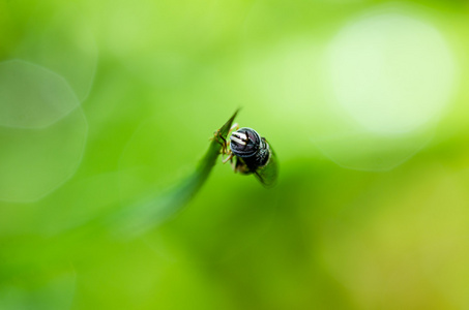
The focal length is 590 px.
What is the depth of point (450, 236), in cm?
8.5
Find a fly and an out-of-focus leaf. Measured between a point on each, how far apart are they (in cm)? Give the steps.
Fly: at (251, 155), depth: about 6.0 cm
Out-of-focus leaf: at (172, 195), depth: about 5.0 cm
Difference in the image plane: about 0.8 cm
Depth difference = 6.0 - 5.0 = 1.0 cm
Distance = sqrt(difference in the image plane^2 + depth difference^2) = sqrt(0.8^2 + 1.0^2) = 1.3 cm
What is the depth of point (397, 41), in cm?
7.6
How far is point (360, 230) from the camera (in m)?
0.086
